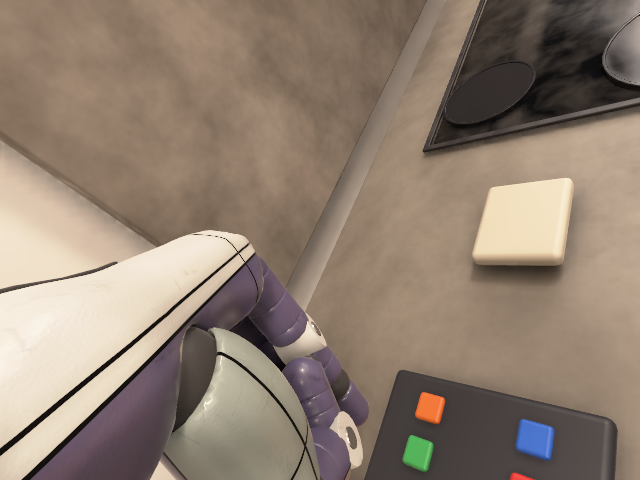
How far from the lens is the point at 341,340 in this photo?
0.57m

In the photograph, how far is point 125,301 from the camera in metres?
0.07

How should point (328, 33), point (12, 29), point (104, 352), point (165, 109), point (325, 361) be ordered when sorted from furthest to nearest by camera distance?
point (328, 33) > point (165, 109) > point (12, 29) > point (325, 361) > point (104, 352)

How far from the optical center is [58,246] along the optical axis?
543 mm

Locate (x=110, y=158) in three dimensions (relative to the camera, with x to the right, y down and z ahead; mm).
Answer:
(-288, -112, 535)

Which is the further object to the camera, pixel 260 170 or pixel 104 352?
pixel 260 170

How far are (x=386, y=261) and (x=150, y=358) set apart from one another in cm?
56.5

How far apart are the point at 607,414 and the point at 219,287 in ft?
1.29

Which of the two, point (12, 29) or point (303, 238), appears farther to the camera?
point (303, 238)

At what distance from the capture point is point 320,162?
2.712ft

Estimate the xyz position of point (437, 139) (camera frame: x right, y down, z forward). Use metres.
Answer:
(0.215, -0.184, 0.712)

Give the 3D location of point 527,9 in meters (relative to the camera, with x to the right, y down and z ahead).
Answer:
(0.420, -0.466, 0.787)

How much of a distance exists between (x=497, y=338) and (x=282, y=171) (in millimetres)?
482

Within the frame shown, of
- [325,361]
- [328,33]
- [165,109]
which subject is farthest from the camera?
[328,33]

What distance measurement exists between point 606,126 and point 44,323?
642mm

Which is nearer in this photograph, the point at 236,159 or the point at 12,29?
the point at 12,29

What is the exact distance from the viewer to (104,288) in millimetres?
70

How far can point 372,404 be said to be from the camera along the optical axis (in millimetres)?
482

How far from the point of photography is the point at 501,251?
1.512ft

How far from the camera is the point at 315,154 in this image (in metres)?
0.82

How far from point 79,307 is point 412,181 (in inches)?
26.48

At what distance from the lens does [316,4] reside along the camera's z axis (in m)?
0.83

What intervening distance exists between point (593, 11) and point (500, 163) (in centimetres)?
33.8
